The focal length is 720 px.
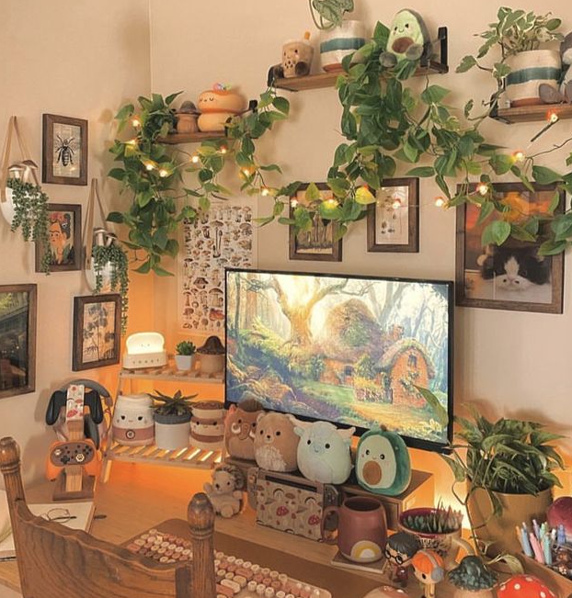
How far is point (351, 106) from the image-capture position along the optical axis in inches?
78.9

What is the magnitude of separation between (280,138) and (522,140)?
2.62 ft

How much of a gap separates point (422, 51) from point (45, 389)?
1.59 m

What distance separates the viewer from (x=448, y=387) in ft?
6.35

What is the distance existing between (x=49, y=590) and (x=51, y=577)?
1.3 inches

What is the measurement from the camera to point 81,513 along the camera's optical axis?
6.83 feet

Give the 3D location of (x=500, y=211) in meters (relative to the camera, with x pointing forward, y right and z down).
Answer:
(1.89, 0.56, -0.23)

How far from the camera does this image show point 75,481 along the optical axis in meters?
2.21

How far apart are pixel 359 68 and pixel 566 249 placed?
718 mm

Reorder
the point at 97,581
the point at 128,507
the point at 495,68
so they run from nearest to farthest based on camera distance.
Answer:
1. the point at 97,581
2. the point at 495,68
3. the point at 128,507

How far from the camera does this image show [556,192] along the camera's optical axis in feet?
6.02

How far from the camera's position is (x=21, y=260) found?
232 centimetres

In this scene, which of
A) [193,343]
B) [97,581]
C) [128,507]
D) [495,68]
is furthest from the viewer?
[193,343]

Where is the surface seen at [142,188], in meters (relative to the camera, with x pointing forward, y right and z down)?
(2.48, -0.49, -0.38)

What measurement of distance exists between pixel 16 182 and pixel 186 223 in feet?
2.12

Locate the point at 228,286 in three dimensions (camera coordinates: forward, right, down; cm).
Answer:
(238, -19, -4)

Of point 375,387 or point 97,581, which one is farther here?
point 375,387

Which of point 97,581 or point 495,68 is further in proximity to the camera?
point 495,68

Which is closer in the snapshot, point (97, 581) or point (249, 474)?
point (97, 581)

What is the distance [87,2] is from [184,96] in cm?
44

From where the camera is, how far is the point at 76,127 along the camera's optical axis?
244 centimetres

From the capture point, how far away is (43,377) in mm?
2410

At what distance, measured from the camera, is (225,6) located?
2497mm
